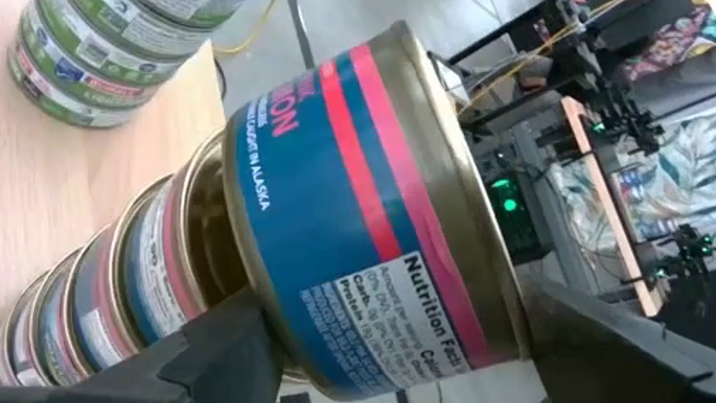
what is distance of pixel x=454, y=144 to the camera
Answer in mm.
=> The camera is 78 millimetres from pixel x=454, y=144.
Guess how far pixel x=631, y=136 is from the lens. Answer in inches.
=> Approximately 136.5 inches.
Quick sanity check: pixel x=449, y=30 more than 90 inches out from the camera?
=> yes
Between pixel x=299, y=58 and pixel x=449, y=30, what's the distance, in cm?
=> About 221.1 centimetres, straight-line.
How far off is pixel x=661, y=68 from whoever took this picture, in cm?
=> Pixel x=661, y=68 sits about 355.6 centimetres away.
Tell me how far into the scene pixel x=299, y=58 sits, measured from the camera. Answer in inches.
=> I'd estimate 91.6 inches.
